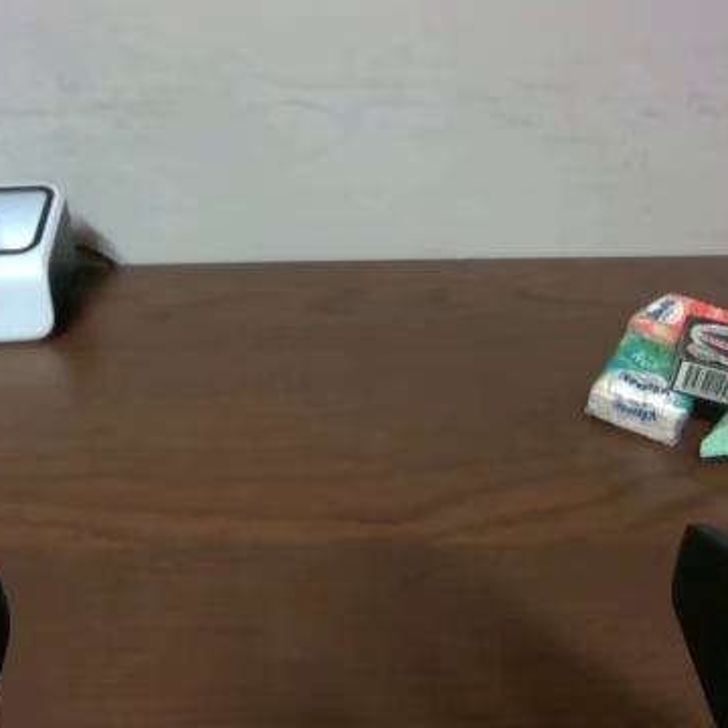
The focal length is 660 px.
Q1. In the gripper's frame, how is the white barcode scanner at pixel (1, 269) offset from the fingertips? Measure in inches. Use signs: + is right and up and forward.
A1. [-9.1, -2.5, 14.8]

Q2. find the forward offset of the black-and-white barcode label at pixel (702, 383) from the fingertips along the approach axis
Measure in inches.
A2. 10.3

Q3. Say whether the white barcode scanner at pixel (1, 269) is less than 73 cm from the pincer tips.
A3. Yep.

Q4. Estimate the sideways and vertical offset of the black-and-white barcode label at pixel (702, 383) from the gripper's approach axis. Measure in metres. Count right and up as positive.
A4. [0.214, -0.093]

